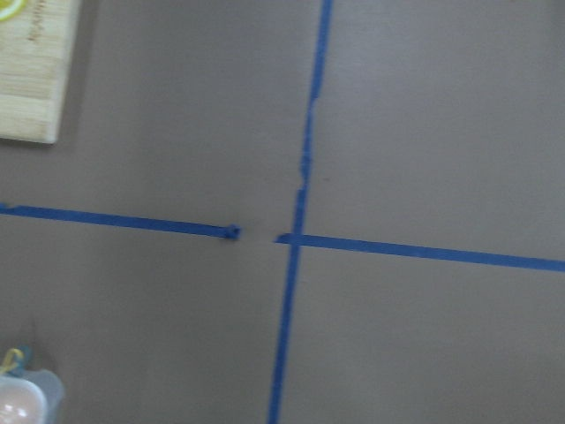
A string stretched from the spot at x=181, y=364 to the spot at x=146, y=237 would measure 4.7 inches.
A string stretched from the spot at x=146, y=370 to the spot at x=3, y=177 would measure 8.6 inches.
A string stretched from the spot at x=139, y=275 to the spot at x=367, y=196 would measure 8.7 inches.
